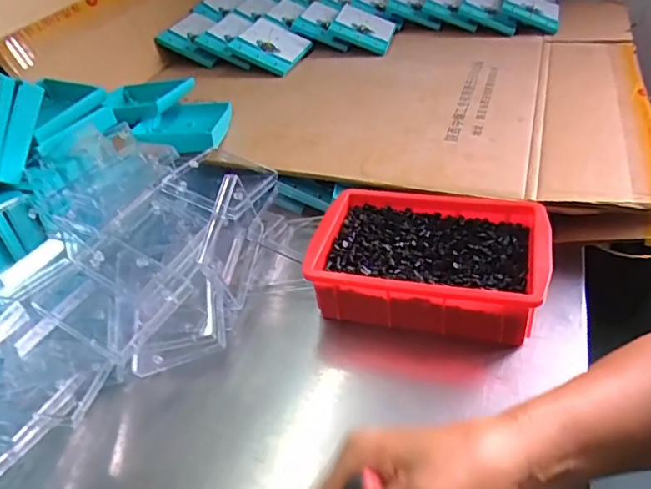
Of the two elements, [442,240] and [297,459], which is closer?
[297,459]

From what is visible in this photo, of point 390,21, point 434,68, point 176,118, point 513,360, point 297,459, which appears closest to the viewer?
point 297,459

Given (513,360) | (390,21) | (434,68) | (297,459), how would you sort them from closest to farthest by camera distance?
(297,459), (513,360), (434,68), (390,21)

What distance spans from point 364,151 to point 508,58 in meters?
0.339

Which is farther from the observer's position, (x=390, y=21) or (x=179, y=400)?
(x=390, y=21)

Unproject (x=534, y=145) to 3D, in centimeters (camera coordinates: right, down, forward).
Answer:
(23.4, -11.0, 57.9)

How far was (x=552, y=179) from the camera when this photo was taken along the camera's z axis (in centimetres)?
50.9

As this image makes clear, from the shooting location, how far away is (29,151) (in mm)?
547

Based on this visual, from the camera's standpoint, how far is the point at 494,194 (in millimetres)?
518

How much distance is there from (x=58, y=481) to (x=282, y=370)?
18.3 centimetres

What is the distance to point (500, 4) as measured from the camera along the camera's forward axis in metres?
0.868

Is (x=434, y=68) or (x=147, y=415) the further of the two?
(x=434, y=68)

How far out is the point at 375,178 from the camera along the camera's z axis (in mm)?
554

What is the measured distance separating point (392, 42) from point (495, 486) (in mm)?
738

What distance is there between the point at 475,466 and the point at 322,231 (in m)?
0.281

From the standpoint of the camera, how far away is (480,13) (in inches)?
33.10

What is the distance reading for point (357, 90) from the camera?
719 mm

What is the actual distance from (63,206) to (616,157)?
57.1cm

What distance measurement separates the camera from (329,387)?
1.388 ft

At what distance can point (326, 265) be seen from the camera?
476 millimetres

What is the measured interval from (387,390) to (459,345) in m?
0.078

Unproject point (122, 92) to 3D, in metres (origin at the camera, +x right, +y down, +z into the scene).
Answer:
(-0.280, -0.211, 0.735)

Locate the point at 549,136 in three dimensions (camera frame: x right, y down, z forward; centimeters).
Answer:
(25.9, -12.5, 59.8)
